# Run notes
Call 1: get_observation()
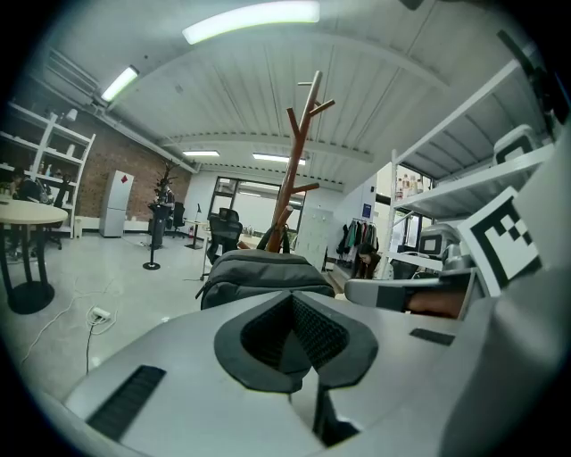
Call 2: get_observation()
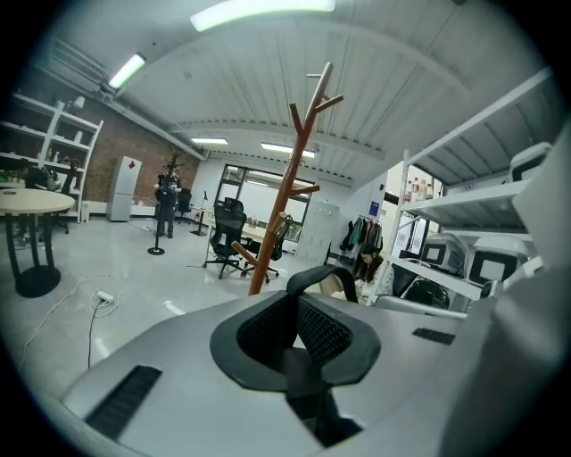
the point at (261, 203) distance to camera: 14.6 ft
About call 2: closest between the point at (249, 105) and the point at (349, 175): the point at (249, 105)
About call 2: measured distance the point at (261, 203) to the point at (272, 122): 8.4 ft
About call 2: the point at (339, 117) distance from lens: 5.8 ft
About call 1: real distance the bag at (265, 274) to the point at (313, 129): 8.9 ft
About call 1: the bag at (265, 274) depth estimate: 0.8 ft
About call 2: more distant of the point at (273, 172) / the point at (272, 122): the point at (273, 172)
